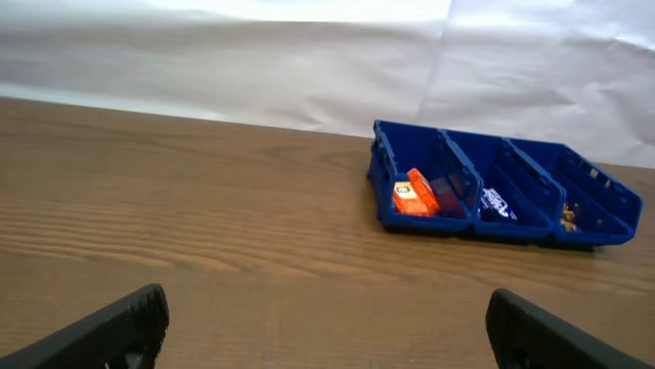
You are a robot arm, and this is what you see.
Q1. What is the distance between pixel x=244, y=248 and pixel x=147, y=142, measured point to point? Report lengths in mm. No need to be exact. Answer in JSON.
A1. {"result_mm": 276}

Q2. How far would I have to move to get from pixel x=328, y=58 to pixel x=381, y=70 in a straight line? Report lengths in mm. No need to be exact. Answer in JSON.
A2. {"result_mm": 91}

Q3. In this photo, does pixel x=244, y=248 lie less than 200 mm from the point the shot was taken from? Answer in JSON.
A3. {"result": false}

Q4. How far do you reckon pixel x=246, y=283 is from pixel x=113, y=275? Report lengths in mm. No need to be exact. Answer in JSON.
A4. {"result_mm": 118}

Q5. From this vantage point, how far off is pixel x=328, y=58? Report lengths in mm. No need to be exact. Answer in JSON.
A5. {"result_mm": 545}

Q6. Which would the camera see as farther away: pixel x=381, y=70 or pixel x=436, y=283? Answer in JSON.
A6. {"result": "pixel x=381, y=70"}

